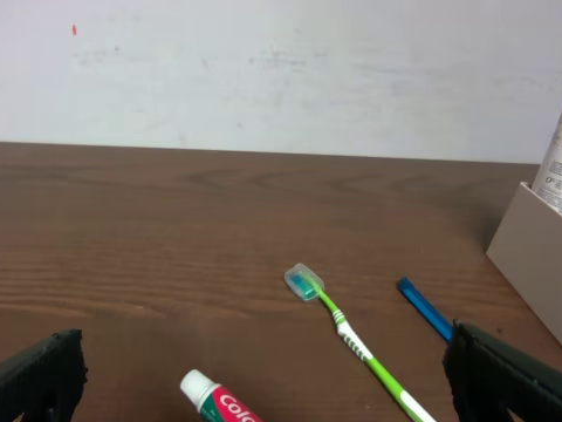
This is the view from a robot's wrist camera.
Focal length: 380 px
Prompt: Along the approach direction, how far must the gripper still advance to reach the toothbrush near (x=306, y=285), in centimetres?
Response: 21.1 cm

Prompt: Align with the toothbrush near (x=306, y=285): left or right?
Response: right

